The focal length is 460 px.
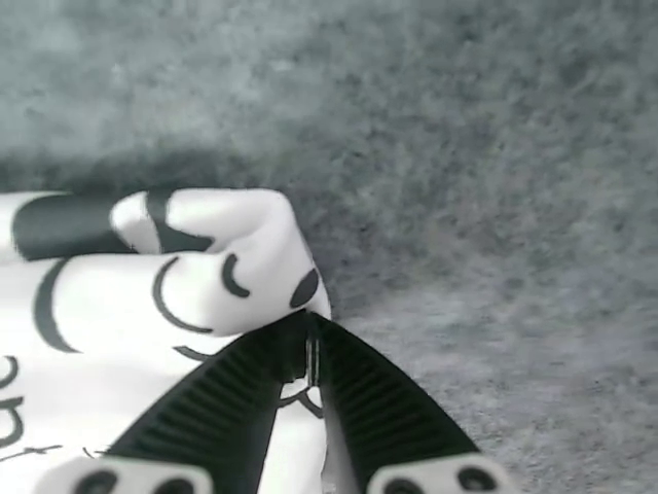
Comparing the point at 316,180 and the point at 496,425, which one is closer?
the point at 316,180

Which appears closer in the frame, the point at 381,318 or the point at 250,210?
the point at 250,210

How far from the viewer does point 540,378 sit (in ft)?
0.47

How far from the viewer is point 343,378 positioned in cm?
10.3

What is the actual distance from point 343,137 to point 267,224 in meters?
0.02

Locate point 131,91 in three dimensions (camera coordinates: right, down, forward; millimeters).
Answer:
(-41, -30, 91)

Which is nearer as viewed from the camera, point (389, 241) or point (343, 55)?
point (343, 55)

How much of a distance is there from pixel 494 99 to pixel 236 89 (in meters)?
0.05

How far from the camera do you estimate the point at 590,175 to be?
0.10 meters

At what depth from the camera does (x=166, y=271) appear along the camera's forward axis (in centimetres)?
9.7

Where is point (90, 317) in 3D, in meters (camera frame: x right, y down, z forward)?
(-0.052, 0.015, 0.098)

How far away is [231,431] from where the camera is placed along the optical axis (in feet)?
0.29

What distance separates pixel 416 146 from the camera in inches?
3.85

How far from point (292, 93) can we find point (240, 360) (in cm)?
5.9

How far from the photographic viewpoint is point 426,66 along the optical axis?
0.09 m

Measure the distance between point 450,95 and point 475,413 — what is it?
107 mm

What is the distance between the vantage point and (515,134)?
96 millimetres
